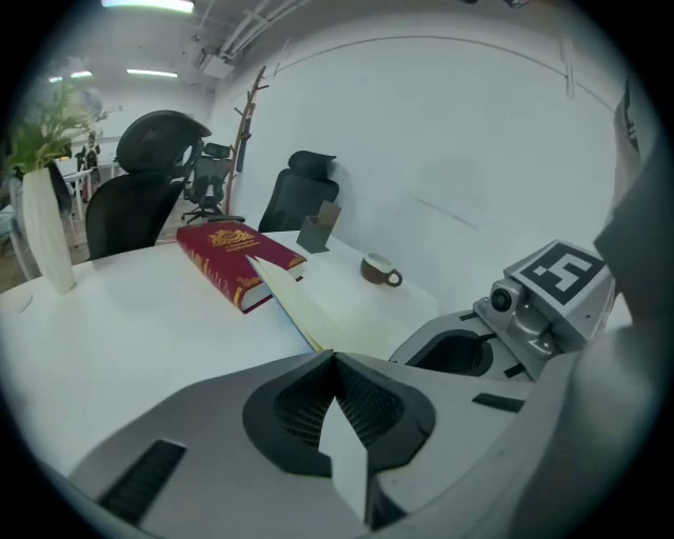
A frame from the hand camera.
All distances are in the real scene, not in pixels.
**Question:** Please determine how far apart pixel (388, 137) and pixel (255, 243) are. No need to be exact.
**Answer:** Around 33 in.

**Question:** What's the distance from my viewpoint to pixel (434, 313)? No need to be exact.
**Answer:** Around 17 in.

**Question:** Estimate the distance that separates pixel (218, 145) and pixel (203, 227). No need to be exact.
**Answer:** Around 77 in.

